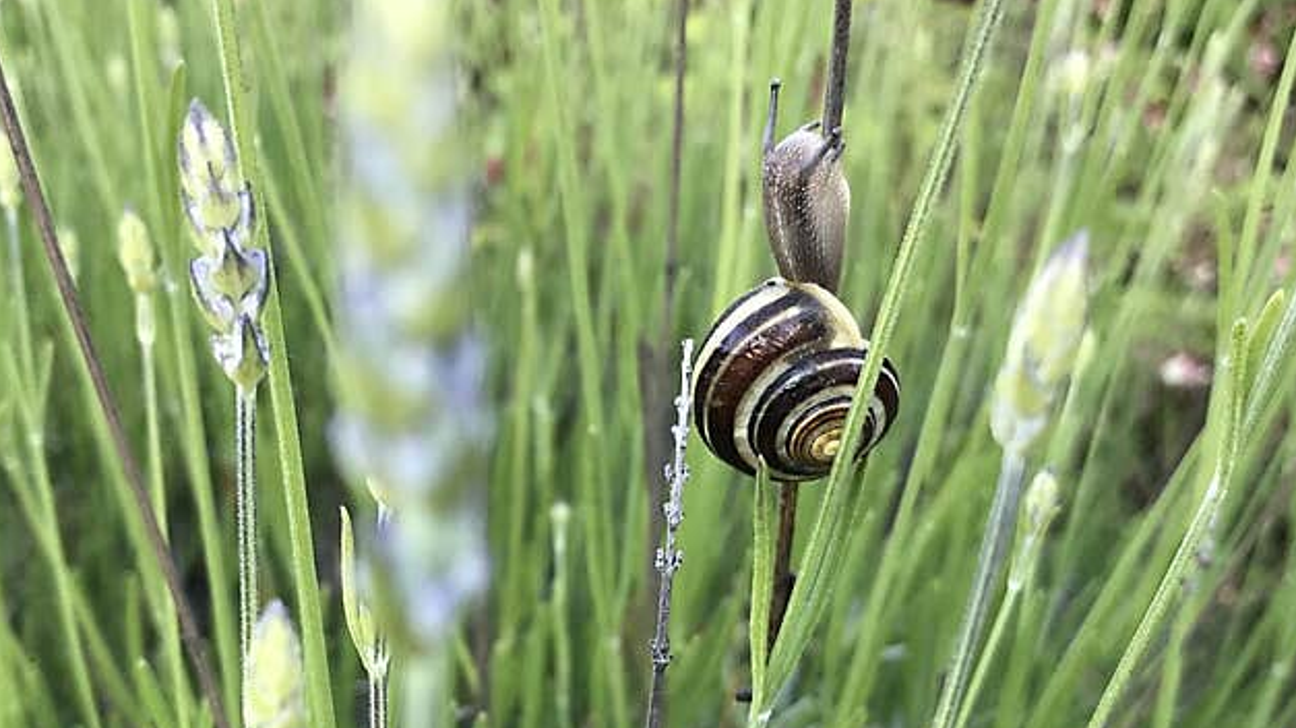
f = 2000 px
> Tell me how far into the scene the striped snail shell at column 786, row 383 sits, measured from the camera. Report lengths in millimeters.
approximately 196 mm
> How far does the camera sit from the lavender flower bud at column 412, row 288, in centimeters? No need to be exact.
approximately 11 cm
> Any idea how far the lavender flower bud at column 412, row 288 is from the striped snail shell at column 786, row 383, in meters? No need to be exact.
approximately 0.09 m
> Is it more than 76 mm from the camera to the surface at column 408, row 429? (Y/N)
Y
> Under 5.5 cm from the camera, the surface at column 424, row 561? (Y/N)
N
